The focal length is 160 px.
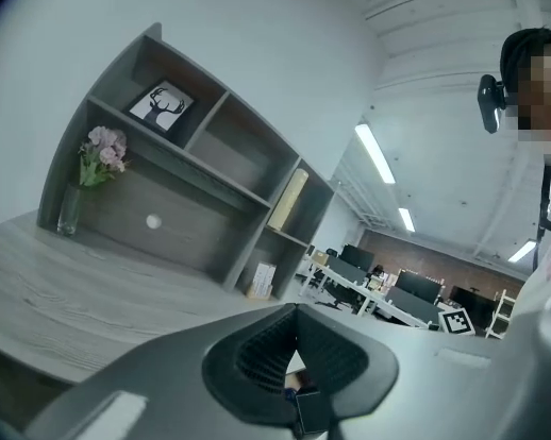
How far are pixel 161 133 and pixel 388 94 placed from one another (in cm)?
217.5

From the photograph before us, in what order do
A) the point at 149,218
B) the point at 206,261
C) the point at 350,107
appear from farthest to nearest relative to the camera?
the point at 350,107 > the point at 206,261 > the point at 149,218

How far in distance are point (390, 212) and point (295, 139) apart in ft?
13.726

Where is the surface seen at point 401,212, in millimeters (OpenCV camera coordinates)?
(2674, -198, 2823)

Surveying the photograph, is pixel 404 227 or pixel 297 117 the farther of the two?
pixel 404 227

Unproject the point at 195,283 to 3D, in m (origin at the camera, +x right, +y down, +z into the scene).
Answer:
(-0.269, 0.206, 0.487)

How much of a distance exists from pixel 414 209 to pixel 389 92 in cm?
287.3

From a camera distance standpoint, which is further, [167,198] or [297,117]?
[297,117]

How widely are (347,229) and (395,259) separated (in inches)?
69.66

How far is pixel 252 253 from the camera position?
2.306 ft

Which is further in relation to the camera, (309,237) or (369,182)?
(369,182)

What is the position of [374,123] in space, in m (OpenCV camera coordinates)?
(1.342, -1.367, 1.798)

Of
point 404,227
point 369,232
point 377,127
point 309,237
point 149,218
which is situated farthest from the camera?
point 369,232

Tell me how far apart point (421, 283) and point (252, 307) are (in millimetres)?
2304

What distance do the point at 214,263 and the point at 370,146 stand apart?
2.116m

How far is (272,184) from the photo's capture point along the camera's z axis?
0.602 metres

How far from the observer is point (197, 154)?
0.504m

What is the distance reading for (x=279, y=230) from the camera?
55.3 cm

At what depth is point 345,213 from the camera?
460.3cm

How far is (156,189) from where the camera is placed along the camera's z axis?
466 mm

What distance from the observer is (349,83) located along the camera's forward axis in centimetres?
76.1

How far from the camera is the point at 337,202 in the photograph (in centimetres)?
437.1

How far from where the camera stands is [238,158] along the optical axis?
0.578 m
